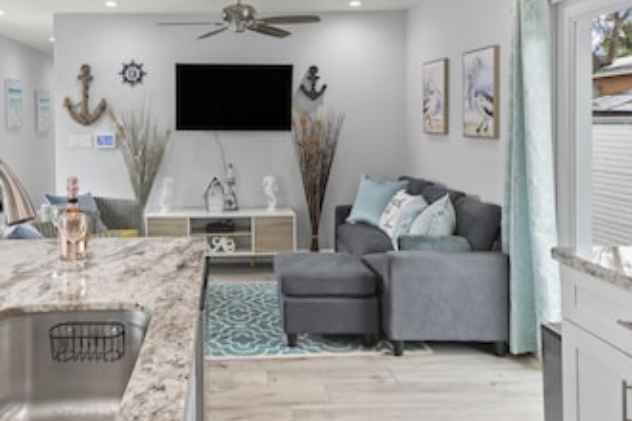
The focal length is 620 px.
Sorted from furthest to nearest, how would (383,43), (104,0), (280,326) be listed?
(383,43) → (104,0) → (280,326)

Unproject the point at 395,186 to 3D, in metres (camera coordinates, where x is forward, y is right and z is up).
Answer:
(5.39, 0.65, 0.22)

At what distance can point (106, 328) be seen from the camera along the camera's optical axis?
147 cm

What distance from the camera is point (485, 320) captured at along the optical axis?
148 inches

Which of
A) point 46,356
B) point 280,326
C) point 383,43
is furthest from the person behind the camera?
point 383,43

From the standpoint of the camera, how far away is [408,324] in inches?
145

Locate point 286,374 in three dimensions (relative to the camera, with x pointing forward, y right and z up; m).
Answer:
(3.42, -0.17, -0.86)

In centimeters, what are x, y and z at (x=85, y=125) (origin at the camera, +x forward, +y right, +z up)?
(580, -226, 83)

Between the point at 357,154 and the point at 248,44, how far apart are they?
1513 mm

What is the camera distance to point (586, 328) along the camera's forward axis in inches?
84.0

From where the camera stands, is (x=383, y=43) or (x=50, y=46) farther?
(x=50, y=46)

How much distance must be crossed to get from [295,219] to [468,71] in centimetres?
221

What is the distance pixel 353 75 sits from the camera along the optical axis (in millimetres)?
6096

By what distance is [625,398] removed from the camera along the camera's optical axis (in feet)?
6.38

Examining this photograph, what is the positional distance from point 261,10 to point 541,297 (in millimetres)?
3601

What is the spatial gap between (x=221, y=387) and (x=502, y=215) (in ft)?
6.12

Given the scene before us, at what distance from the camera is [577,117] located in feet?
11.8

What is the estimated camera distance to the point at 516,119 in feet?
11.6

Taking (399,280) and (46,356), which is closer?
(46,356)

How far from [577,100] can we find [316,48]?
9.75 ft

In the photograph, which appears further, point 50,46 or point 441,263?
point 50,46

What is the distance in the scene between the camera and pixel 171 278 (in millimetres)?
1741

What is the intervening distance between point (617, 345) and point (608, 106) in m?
1.92
